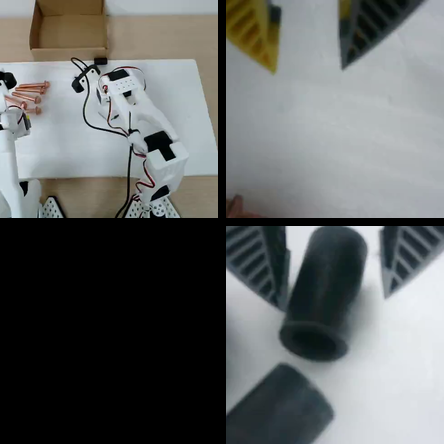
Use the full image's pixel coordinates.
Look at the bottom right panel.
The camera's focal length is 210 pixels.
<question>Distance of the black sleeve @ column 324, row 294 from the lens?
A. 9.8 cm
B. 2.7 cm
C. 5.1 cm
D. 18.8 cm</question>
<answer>A</answer>
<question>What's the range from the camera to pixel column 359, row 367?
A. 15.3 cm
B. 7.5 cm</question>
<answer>A</answer>
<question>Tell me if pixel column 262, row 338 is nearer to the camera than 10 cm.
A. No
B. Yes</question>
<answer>A</answer>
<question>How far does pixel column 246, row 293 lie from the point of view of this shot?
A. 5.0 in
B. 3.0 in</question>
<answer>A</answer>
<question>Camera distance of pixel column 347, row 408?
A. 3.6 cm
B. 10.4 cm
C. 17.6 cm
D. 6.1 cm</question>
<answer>C</answer>
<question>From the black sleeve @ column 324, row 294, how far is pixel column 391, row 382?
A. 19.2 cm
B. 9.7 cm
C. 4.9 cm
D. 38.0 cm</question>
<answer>B</answer>
